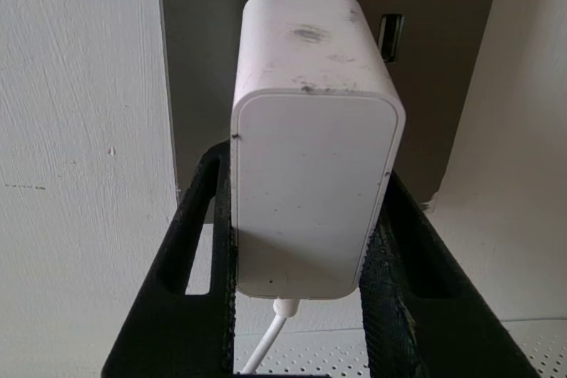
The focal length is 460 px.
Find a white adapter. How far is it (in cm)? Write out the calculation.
Location: (319, 115)
Edges: (231, 142), (396, 149)
Size in the image = sqrt((396 - 231)^2 + (149 - 142)^2) = 165 px
Physical size: about 3.1 cm
Depth = focal length * physical size / size in the image = 460 * 3.1 / 165 = 8.6 cm
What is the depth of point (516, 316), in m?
0.209
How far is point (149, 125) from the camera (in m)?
0.146
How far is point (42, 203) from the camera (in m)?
0.159
